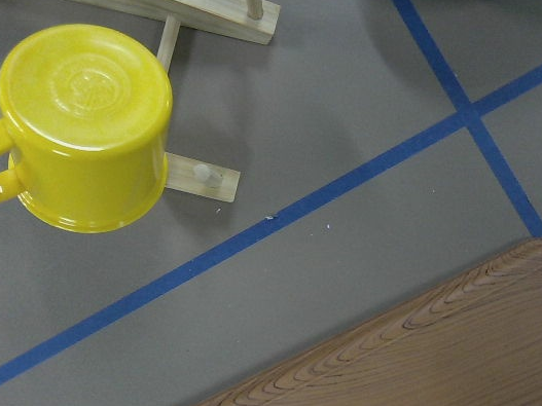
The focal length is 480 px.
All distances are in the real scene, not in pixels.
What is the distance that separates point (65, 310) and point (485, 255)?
25.3 centimetres

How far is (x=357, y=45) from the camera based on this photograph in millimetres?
293

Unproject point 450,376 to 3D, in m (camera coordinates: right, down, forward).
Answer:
(0.100, 0.097, 0.265)

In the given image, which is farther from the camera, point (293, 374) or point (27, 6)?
point (27, 6)

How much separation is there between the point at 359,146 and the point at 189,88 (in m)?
0.11

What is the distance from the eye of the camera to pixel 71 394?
28.3 centimetres

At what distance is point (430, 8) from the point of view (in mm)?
293

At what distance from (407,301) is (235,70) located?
173 millimetres

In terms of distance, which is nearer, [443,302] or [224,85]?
[443,302]

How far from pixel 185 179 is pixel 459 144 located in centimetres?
16.4

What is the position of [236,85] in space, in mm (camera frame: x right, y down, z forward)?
(-21, -72, 293)

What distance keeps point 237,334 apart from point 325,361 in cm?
5.4

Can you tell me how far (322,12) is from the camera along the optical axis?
29.5cm

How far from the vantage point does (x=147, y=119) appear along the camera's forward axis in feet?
0.63

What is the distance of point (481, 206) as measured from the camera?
0.936ft

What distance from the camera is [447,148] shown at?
28.8cm

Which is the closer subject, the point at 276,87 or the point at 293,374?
the point at 293,374

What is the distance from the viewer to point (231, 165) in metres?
0.29

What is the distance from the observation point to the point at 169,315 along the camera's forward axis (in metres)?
0.28

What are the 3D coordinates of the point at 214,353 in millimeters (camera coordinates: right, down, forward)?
(-34, 89, 283)

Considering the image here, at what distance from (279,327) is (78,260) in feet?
0.42
